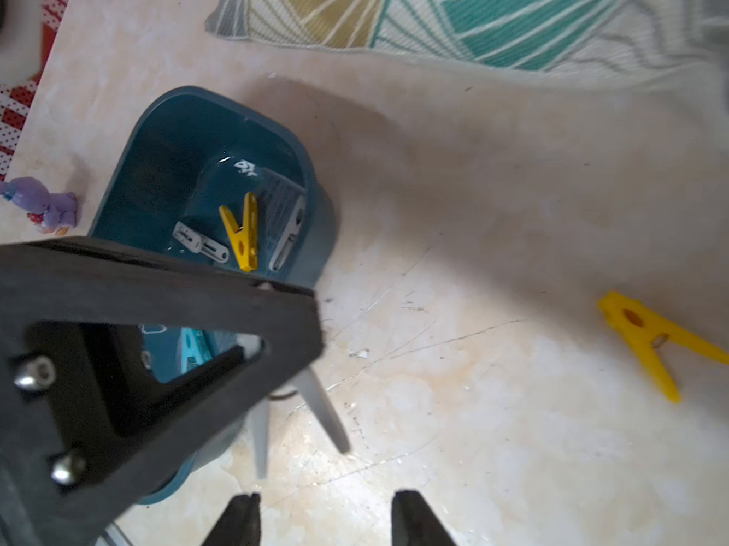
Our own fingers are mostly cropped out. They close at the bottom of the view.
(1) Give me the in-plane correction for aiming the gripper at the yellow clothespin seen at x=643, y=328. Measure in metres. Roughly is fine.
Solution: 0.15 to the right, then 0.00 up
(2) how far in front of the tool tip is the yellow clothespin seen at x=643, y=328, along the approach
Measure in metres. Roughly is fine.
Solution: 0.10
